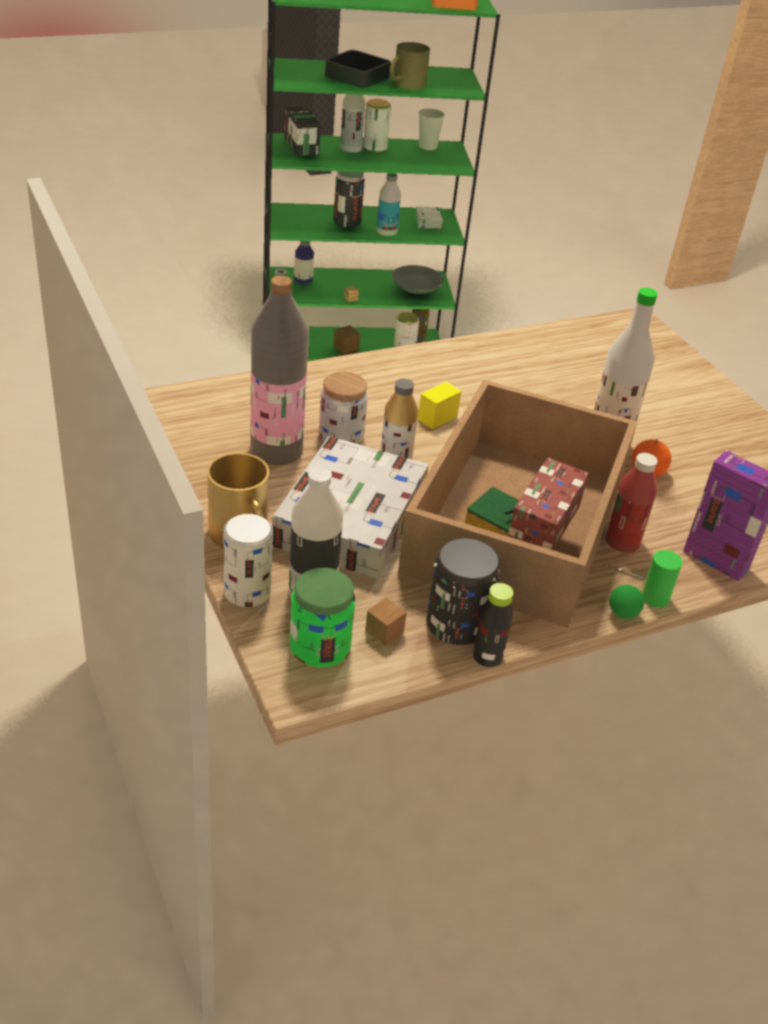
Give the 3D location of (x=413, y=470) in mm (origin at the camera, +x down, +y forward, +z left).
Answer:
(-65, 1742, -46)

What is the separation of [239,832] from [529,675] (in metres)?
0.719

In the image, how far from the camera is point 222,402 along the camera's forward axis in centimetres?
194.2

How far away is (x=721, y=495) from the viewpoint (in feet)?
5.391

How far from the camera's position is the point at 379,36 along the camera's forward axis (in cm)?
570.0

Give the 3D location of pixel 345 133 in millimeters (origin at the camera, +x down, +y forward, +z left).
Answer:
(-998, 2943, 102)

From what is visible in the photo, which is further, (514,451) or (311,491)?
(514,451)

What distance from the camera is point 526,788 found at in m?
2.169

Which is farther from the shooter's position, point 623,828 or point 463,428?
point 623,828

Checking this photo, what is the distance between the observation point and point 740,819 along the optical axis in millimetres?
2156

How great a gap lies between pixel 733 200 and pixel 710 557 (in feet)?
7.741

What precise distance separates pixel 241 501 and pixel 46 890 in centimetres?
83.1

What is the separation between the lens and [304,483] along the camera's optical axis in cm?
169.4

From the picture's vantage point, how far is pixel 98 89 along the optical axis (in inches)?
189.14

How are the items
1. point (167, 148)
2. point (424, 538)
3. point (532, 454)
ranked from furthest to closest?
point (167, 148) > point (532, 454) > point (424, 538)

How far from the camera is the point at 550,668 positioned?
2419mm

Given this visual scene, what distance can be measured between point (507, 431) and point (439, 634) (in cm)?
47.7
